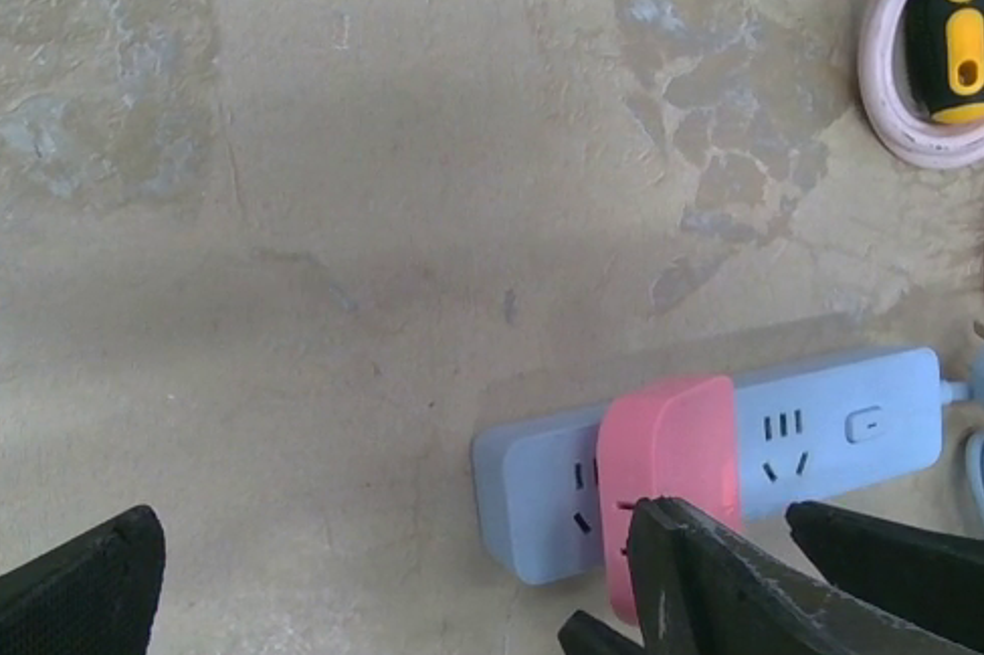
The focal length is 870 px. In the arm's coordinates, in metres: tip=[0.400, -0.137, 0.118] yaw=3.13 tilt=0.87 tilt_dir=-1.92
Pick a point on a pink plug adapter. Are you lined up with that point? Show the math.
Pink plug adapter: pixel (665, 437)
Spot straight below the gripper: (289, 441)
Error right in the picture ≈ 0.085 m
Error up in the picture ≈ 0.004 m
Picture right, in the arm's axes = (cos(yaw), sin(yaw)) = (cos(3.13), sin(3.13)) = (-1.000, 0.012)
Picture up, in the arm's axes = (-sin(yaw), cos(yaw)) = (-0.012, -1.000)
Move = error right × picture right + error up × picture up = 0.085 × (-1.000, 0.012) + 0.004 × (-0.012, -1.000) = (-0.085, -0.003) m
New position = tip + move = (0.400, -0.137) + (-0.085, -0.003) = (0.315, -0.140) m
Distance to move = √((-0.085)² + (-0.003)²) = 0.085 m
Lined up (within 0.02 m)? 0.085 ≥ 0.02, so no
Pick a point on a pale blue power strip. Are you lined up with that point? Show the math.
Pale blue power strip: pixel (837, 413)
Spot straight below the gripper: (289, 441)
Error right in the picture ≈ 0.177 m
Error up in the picture ≈ 0.005 m
Picture right, in the arm's axes = (cos(yaw), sin(yaw)) = (cos(3.13), sin(3.13)) = (-1.000, 0.012)
Picture up, in the arm's axes = (-sin(yaw), cos(yaw)) = (-0.012, -1.000)
Move = error right × picture right + error up × picture up = 0.177 × (-1.000, 0.012) + 0.005 × (-0.012, -1.000) = (-0.177, -0.003) m
New position = tip + move = (0.400, -0.137) + (-0.177, -0.003) = (0.223, -0.140) m
Distance to move = √((-0.177)² + (-0.003)²) = 0.177 m
Lined up (within 0.02 m)? 0.177 ≥ 0.02, so no
